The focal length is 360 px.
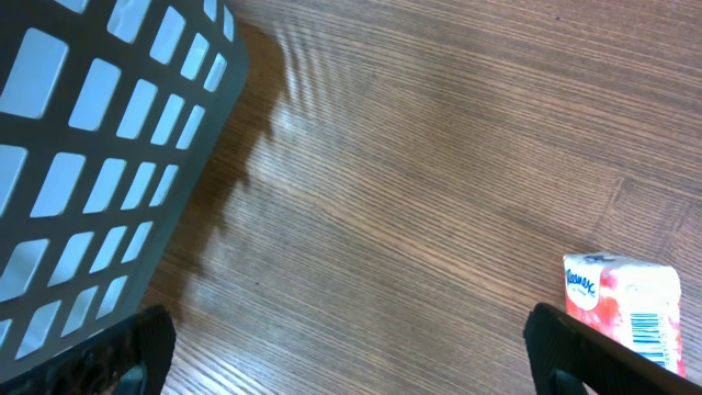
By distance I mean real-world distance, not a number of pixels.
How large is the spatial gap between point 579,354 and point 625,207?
18.1cm

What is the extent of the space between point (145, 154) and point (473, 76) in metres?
0.195

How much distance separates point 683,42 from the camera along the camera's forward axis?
0.208 metres

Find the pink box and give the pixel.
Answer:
(625, 302)

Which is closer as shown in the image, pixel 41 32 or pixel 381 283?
pixel 41 32

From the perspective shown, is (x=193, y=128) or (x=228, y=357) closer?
(x=193, y=128)

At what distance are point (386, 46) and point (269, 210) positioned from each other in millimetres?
136

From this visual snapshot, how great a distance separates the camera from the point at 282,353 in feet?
0.796

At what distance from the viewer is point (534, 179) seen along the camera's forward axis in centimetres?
22.0

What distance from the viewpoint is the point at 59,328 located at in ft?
0.561

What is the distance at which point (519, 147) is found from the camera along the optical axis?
222 millimetres

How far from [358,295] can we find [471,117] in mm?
136

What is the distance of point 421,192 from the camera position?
0.757 feet

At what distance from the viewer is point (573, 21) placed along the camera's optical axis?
0.218 meters

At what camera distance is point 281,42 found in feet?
0.819

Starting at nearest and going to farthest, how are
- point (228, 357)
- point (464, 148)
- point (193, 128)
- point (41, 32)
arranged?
point (41, 32) → point (193, 128) → point (464, 148) → point (228, 357)

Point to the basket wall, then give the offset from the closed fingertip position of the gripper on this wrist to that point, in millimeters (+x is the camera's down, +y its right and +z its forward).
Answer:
(99, 143), offset (-56, -102, 48)

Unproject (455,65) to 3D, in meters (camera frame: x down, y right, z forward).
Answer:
(-0.086, 0.067, 0.229)

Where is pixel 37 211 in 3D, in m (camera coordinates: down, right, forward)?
(0.005, -0.116, 0.130)
